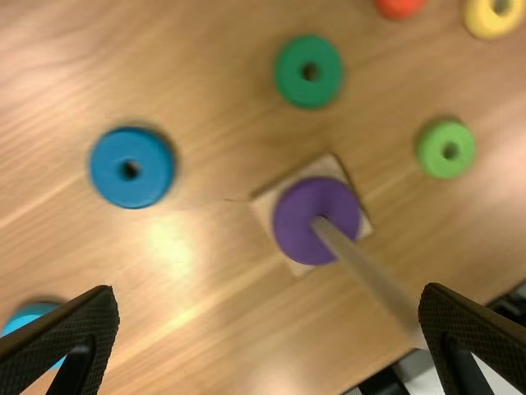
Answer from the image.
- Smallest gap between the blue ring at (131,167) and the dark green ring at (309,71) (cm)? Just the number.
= 10.0
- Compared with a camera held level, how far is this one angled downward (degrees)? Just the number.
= 75
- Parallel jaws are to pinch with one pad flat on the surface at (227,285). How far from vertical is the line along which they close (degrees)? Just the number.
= 0
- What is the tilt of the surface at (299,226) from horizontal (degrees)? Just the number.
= 2
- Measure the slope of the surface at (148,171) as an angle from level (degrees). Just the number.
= 2
